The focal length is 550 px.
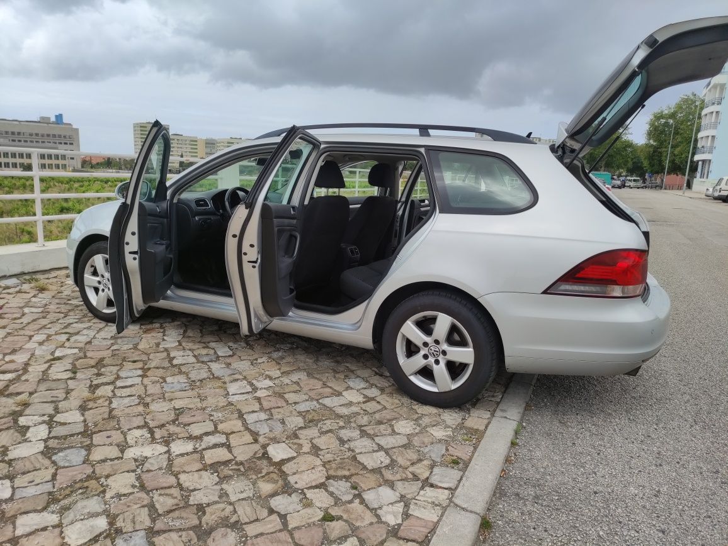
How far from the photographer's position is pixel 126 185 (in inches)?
171

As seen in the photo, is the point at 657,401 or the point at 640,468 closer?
the point at 640,468

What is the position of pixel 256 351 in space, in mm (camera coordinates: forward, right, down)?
(4301, -846, 623)

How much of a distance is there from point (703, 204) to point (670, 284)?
2775 cm

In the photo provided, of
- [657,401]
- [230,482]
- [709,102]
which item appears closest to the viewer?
[230,482]

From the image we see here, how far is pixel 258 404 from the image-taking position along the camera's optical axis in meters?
3.41

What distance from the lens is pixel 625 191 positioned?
51.1 metres

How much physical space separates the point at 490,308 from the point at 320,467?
1309mm

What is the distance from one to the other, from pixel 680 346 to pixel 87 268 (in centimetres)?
532

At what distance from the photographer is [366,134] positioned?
393cm

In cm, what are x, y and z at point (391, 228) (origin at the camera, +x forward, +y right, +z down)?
(509, 26, -42)

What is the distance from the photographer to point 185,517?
2336mm

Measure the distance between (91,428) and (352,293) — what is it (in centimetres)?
200

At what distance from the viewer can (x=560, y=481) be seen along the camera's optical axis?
276 centimetres

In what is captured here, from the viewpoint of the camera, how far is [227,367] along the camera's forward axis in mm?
3982

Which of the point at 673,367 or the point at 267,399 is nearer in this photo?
the point at 267,399

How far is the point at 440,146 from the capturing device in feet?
11.8

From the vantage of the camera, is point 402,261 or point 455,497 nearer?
point 455,497

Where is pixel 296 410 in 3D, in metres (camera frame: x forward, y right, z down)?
(3.36, -0.42, 0.85)

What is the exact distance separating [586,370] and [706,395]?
1381mm

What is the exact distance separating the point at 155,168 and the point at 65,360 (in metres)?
1.56

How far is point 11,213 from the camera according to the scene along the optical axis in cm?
1562

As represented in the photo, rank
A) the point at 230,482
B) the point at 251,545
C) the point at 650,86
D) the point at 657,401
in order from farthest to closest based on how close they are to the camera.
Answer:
the point at 657,401
the point at 650,86
the point at 230,482
the point at 251,545
